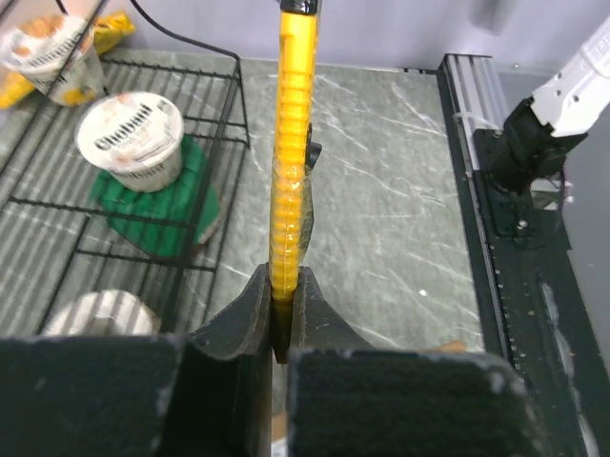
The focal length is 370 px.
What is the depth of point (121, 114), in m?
0.351
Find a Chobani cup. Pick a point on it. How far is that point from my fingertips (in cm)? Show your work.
Where the fingertips would meet: pixel (288, 275), depth ≈ 14.9 cm
Chobani cup: pixel (130, 133), depth ≈ 34.5 cm
Ahead = object depth - fingertip depth = 34.5 - 14.9 = 19.6 cm
Right of the fingertips ≈ -15.6 cm
Down from the fingertips ≈ -10.8 cm
Straight-line distance = sqrt(ahead^2 + right^2 + down^2) = sqrt(19.6^2 + (-15.6)^2 + (-10.8)^2) = 27.3 cm
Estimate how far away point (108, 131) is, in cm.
34.3
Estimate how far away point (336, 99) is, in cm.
64.7
